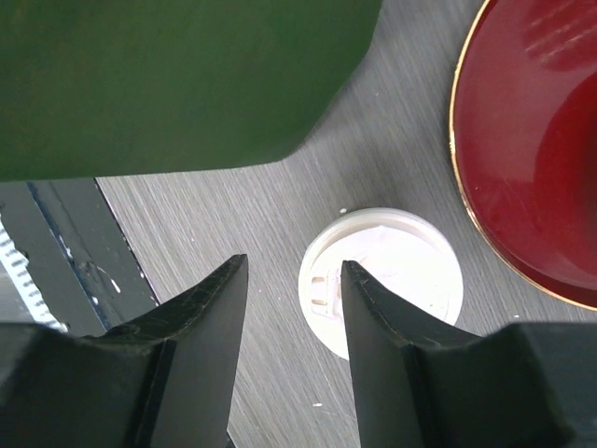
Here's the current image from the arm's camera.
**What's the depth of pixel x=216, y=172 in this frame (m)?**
Maybe 0.313 metres.

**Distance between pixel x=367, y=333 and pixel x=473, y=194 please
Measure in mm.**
Close to 237 millimetres.

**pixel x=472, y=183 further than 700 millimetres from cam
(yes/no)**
no

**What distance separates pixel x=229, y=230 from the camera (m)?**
About 0.321 metres.

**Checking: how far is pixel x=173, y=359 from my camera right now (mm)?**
Estimated at 62 millimetres.

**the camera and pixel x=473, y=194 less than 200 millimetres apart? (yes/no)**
no

